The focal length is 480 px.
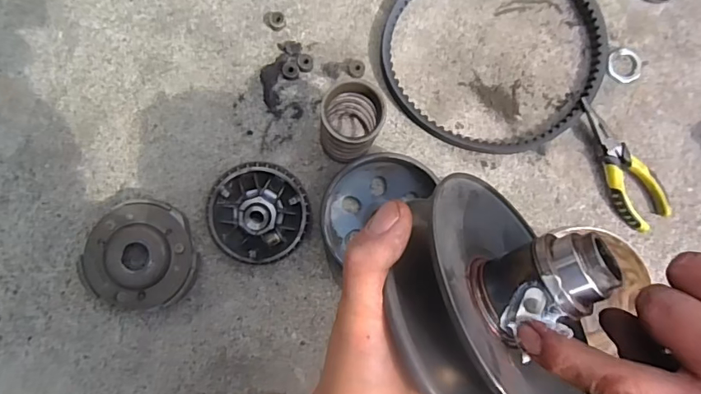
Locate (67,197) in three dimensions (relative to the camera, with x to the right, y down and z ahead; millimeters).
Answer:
(-295, 1, 499)

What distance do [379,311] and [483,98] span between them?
384 millimetres

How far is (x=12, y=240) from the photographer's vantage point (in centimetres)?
49.0

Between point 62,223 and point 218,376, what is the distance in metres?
0.228

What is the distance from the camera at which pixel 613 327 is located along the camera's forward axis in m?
0.248

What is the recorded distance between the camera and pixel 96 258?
1.542ft

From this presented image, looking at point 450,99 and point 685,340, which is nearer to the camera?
point 685,340

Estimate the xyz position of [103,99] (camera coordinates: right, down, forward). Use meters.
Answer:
(-0.264, -0.104, 0.512)

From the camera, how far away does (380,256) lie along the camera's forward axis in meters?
0.219

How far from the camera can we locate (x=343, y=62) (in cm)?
53.6

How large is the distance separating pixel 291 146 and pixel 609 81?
368 millimetres

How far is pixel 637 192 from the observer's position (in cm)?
54.3

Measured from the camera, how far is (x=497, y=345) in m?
0.234

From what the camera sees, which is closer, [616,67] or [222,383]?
[222,383]

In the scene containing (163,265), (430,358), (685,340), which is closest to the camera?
(685,340)

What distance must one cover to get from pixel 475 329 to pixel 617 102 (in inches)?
17.64

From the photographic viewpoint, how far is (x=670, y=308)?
20.4 centimetres

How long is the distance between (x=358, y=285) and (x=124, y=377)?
0.381 meters

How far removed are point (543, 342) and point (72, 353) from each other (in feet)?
1.518

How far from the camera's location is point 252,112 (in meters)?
0.526

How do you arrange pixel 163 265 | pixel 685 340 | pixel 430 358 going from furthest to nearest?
pixel 163 265 → pixel 430 358 → pixel 685 340

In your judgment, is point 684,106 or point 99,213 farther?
point 684,106

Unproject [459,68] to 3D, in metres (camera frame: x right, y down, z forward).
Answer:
(0.123, -0.145, 0.547)
